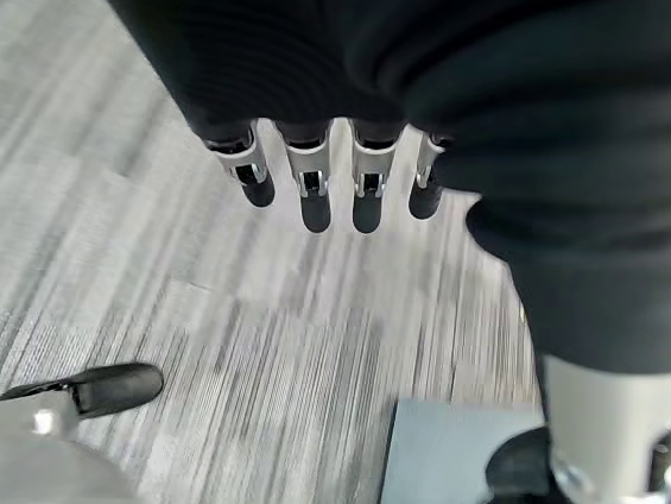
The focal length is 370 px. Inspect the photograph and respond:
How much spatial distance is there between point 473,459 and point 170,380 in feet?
1.43

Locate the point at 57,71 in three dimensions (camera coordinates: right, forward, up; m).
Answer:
(-0.385, 0.546, 0.249)

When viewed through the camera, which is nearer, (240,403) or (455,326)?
(240,403)

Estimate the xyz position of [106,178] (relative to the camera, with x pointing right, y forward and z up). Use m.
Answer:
(-0.324, 0.548, 0.102)

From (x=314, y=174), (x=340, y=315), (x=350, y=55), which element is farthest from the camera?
(x=340, y=315)

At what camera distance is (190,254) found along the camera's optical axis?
580 millimetres

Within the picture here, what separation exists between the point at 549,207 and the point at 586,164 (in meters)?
0.01

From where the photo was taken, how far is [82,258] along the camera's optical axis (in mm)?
516

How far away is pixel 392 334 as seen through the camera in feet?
2.39

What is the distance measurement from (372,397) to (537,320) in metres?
0.67

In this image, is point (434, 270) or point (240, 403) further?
point (434, 270)

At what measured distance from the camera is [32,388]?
0.46 m

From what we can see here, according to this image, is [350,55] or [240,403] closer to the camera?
[350,55]

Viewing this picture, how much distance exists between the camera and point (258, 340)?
60.1cm

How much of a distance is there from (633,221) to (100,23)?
2.424 ft

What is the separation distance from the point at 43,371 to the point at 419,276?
0.64 m

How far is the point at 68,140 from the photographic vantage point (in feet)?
1.75

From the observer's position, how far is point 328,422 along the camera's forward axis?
0.63m

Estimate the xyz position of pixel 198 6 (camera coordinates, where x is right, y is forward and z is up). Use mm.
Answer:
(-26, 76, 47)

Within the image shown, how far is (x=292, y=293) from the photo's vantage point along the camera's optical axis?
0.65 metres

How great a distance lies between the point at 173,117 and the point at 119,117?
75 mm

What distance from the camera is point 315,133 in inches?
5.84

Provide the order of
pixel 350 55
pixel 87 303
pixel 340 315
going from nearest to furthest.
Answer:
pixel 350 55
pixel 87 303
pixel 340 315
